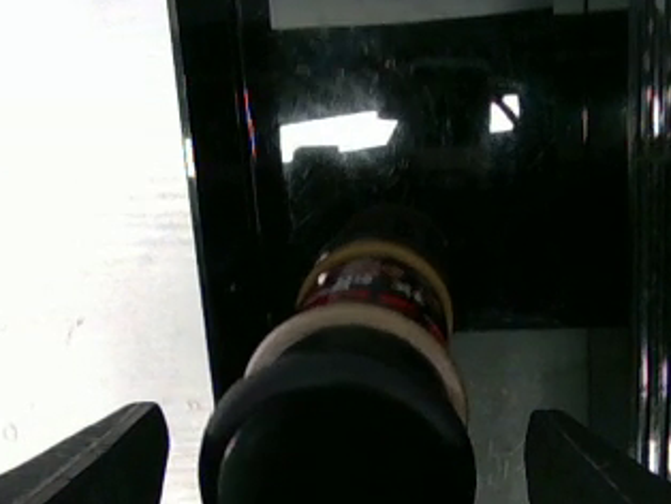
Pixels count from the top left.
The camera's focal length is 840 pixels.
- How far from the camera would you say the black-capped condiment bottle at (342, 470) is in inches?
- 4.4 inches
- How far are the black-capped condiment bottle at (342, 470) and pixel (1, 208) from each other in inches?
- 6.0 inches
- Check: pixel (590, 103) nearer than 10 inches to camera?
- yes
